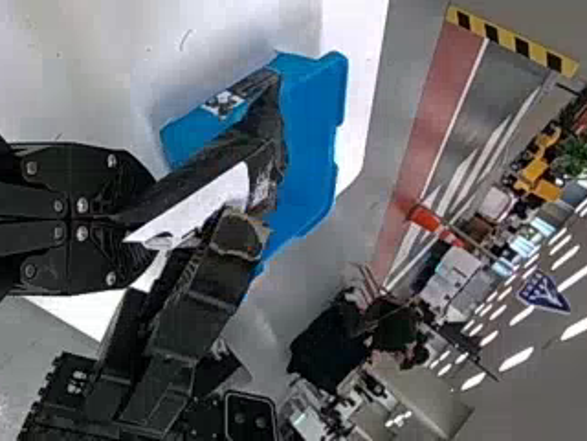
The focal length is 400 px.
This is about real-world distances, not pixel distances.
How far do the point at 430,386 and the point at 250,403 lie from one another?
7.378m

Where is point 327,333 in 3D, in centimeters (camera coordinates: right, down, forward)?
(39.0, 130.7, 460.6)

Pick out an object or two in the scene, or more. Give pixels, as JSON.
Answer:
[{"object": "packet", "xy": [202, 204]}]

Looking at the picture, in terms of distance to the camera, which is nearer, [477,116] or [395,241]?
[477,116]

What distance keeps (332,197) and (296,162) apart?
0.087m

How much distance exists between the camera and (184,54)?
0.373 meters

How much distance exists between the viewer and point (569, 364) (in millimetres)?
4770

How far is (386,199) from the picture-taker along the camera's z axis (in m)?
3.967

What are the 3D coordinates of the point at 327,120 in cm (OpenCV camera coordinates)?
(4.4, -13.1, 52.0)

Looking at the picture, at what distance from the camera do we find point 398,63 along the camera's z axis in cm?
242.4

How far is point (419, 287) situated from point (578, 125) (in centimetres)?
492.8

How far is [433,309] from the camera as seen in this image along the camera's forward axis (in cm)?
819.9

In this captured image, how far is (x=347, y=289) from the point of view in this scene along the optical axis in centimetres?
499.1

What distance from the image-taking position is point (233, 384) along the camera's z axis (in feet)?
8.854

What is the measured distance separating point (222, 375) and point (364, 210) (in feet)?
6.318

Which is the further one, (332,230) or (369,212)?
(369,212)

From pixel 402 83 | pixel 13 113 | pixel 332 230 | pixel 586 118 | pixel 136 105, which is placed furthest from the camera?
pixel 586 118

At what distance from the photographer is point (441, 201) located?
5945 mm
